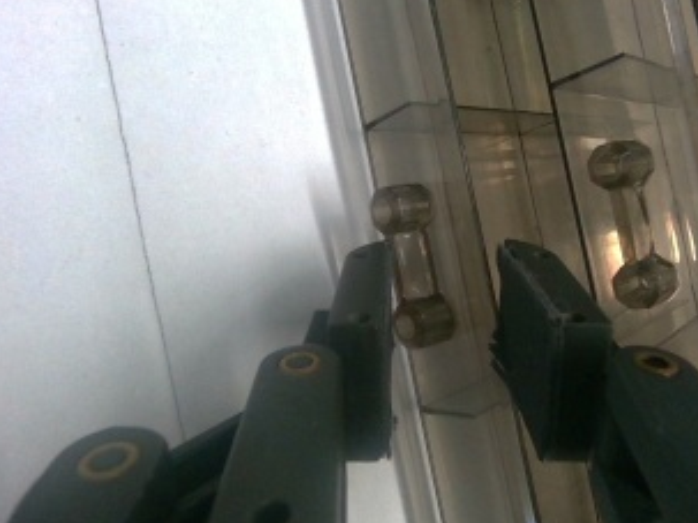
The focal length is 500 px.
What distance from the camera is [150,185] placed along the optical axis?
0.10 m

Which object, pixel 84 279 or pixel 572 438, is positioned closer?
pixel 572 438

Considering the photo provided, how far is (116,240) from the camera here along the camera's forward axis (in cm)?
9.4

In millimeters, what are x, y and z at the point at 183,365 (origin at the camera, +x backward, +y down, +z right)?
(-98, 19, -31)

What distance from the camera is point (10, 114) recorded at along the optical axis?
8.7 centimetres

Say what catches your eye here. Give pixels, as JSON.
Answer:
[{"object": "drawer handle", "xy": [411, 263]}]

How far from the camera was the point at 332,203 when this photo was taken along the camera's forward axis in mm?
105

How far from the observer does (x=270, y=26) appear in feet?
0.38

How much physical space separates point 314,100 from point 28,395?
0.240ft

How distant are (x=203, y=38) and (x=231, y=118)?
1.7cm

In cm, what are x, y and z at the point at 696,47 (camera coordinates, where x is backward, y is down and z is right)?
(-8.7, -4.1, 6.6)

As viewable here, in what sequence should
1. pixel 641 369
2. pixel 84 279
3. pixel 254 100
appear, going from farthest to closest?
pixel 254 100 → pixel 84 279 → pixel 641 369

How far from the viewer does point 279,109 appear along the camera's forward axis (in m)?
0.12

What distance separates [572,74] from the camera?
0.10m

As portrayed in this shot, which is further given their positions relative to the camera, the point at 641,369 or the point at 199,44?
the point at 199,44

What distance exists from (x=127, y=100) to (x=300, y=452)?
7.6 cm

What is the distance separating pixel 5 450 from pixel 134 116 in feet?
0.20

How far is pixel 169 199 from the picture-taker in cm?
10.0
